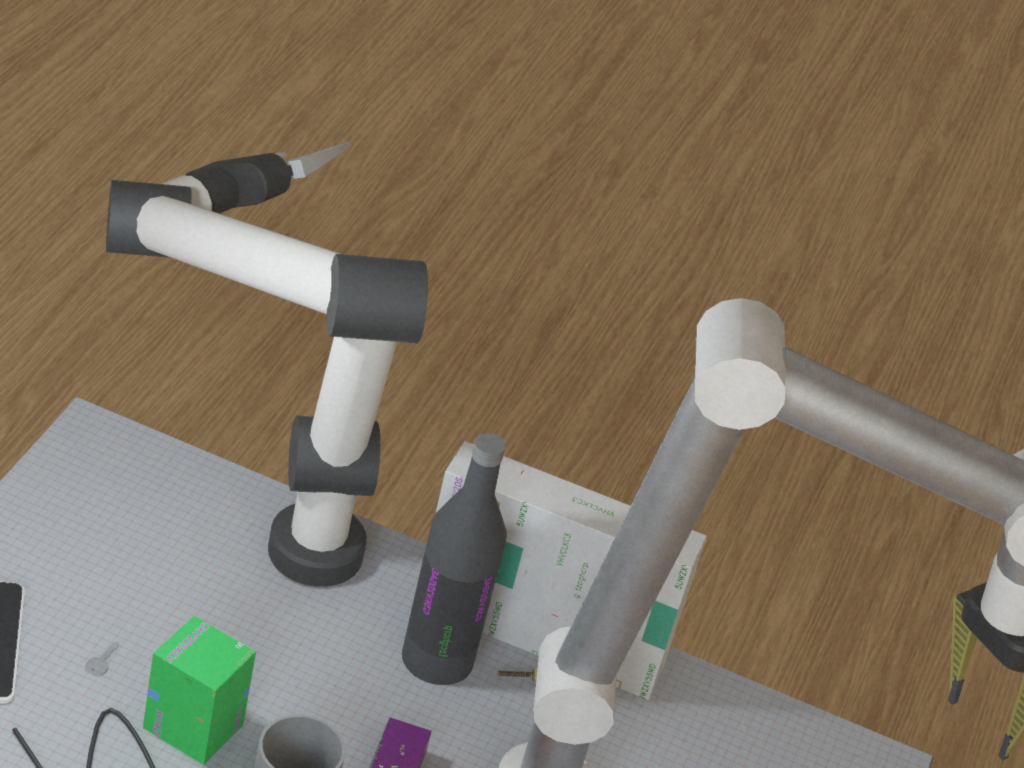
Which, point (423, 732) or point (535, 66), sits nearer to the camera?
point (423, 732)

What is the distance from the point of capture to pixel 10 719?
2.386 m

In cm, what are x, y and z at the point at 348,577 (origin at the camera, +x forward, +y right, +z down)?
(260.7, -17.3, 20.5)

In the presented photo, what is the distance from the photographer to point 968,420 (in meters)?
4.124

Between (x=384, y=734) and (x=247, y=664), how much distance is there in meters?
0.157

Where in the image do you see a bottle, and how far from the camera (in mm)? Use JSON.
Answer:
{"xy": [458, 574], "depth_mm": 2425}

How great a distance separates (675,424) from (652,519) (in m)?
0.096

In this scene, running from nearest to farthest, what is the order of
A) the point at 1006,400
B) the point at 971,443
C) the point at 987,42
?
the point at 971,443
the point at 1006,400
the point at 987,42

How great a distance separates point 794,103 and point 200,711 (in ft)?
8.911

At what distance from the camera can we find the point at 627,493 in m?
3.823

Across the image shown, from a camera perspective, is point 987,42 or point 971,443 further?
point 987,42

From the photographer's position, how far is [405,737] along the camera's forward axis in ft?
7.927

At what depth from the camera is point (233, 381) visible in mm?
3849

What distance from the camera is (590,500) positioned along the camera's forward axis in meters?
2.490

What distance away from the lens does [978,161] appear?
474.8cm

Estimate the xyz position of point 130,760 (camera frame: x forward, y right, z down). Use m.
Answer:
(2.375, -0.367, 0.363)

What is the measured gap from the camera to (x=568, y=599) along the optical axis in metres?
2.523

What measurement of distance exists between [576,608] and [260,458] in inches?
50.60
